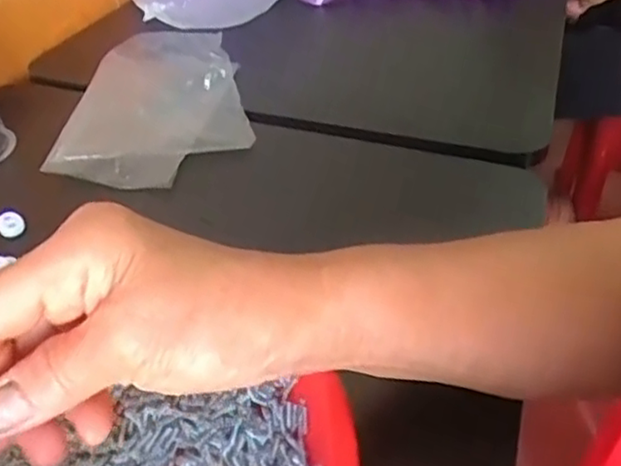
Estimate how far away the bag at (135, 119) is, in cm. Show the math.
Opposite edges: (55, 141), (254, 141)
Real size ≈ 17.2 cm
Size in the image = 254 - 55 = 199 px
Focal length ≈ 660 px
Depth = focal length × real size / size in the image = 660 × 17.2 / 199 = 57.0 cm
